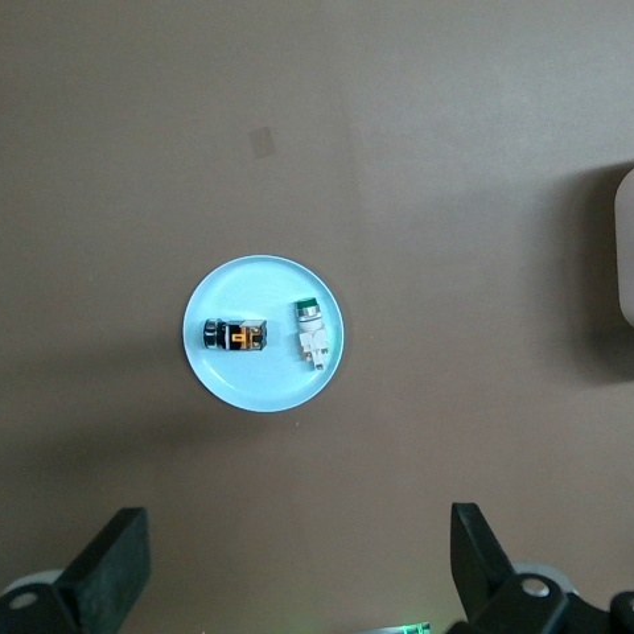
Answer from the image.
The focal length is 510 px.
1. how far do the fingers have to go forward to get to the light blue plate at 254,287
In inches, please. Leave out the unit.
17.1
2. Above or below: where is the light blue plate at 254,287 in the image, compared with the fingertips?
above
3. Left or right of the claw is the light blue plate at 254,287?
left
